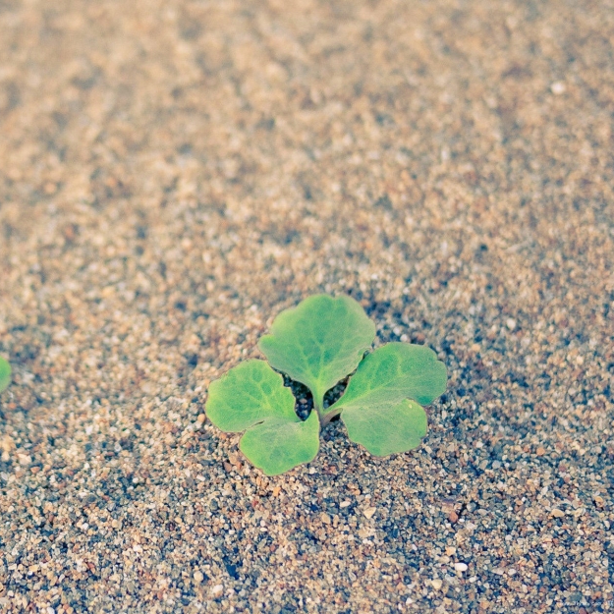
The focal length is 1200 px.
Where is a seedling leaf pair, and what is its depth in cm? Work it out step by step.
Location: (321, 367)
Opposite edges: (205, 405), (445, 369)
Size in the image = √((445 − 205)² + (405 − 369)²) = 243 px
True size ≈ 6.2 cm
Distance = focal length × true size ÷ size in the image = 1200 × 6.2 ÷ 243 = 30.6 cm
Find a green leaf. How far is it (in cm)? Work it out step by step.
Location: (319, 342)
Opposite edges: (272, 364), (367, 317)
Size in the image = √((367 − 272)² + (364 − 317)²) = 106 px
True size ≈ 2.8 cm
Distance = focal length × true size ÷ size in the image = 1200 × 2.8 ÷ 106 = 31.7 cm
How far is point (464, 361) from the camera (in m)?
0.327
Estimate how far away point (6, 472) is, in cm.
32.1
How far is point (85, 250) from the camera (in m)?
0.370
